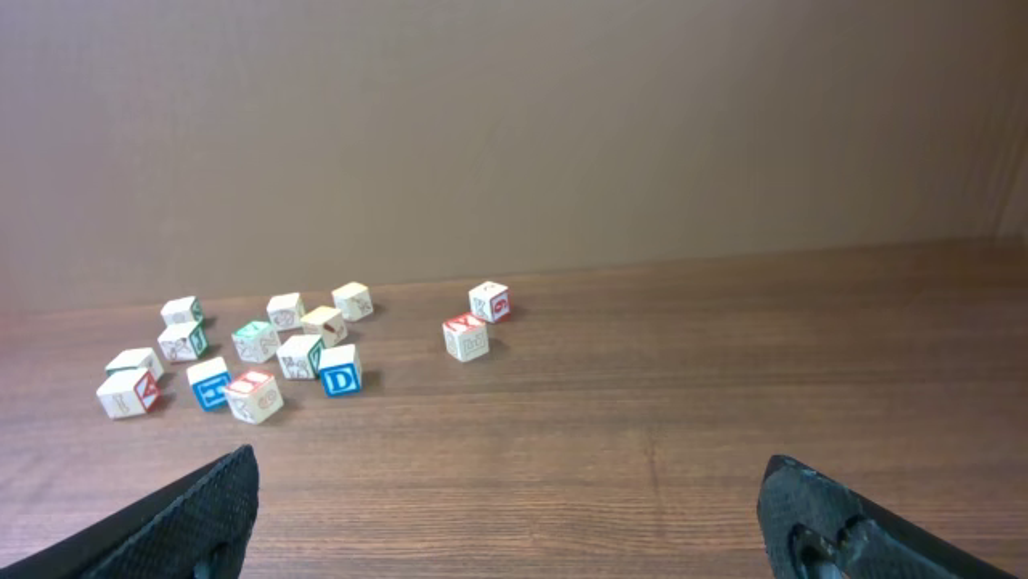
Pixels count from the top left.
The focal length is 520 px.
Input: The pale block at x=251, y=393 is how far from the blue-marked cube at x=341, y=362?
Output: 72 mm
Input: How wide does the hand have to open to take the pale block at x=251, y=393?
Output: 40 mm
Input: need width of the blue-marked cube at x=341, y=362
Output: 34 mm
